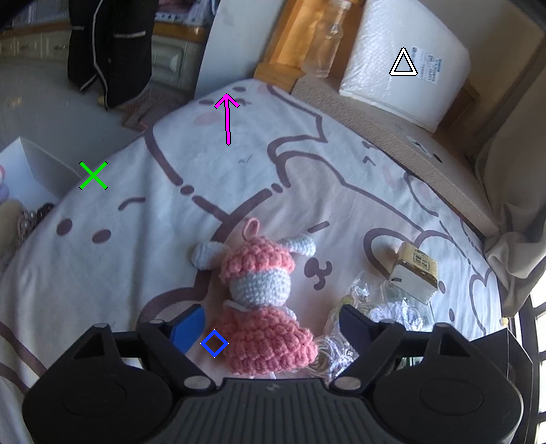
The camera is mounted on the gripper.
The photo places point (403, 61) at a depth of 38cm.
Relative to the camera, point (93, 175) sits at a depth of 22cm.
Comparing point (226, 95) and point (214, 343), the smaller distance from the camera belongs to point (214, 343).
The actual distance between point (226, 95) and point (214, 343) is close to 37cm.
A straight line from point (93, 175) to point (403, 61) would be 60cm long.
